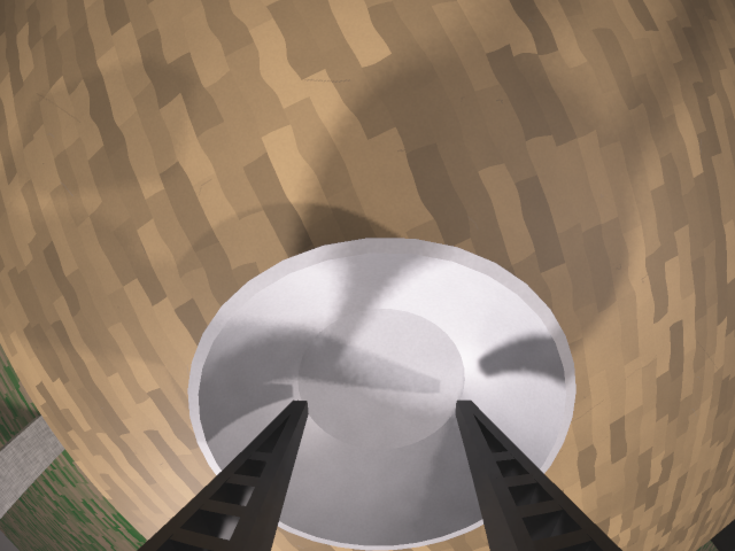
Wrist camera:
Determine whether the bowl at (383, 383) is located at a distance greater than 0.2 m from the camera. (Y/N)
N.
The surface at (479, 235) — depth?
0.100 m.
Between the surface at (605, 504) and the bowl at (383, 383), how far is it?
0.153 m.
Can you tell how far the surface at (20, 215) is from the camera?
0.098 m.
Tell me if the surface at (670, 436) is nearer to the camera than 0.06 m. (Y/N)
N.
